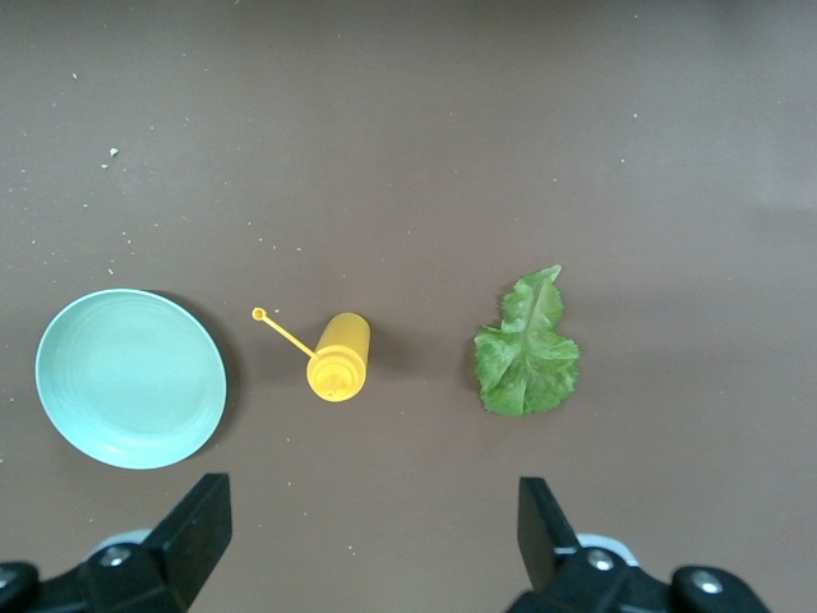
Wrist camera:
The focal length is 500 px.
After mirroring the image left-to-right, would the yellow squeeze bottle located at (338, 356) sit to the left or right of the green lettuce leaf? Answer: right
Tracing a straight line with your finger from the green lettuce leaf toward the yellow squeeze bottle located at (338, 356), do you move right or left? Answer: left
